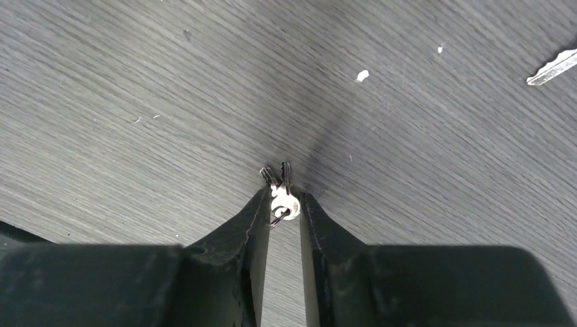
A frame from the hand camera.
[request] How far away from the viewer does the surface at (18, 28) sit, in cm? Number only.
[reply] 12
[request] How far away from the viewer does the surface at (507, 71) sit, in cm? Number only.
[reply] 11
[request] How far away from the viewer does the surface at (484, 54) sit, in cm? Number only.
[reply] 11
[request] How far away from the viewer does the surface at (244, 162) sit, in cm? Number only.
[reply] 14
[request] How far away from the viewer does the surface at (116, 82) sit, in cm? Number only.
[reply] 13
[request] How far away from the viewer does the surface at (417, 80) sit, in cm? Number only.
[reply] 12
